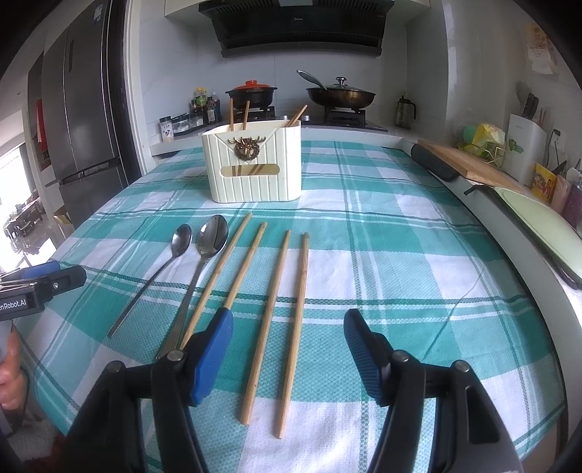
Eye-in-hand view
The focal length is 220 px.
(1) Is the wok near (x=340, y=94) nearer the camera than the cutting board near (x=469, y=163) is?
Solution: no
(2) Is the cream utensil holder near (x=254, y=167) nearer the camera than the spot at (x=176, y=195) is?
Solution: yes
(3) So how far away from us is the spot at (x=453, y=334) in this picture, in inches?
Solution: 6.3
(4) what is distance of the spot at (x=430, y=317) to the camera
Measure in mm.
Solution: 179
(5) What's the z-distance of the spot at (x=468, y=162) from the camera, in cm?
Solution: 37.8
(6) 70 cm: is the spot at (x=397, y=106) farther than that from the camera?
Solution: yes
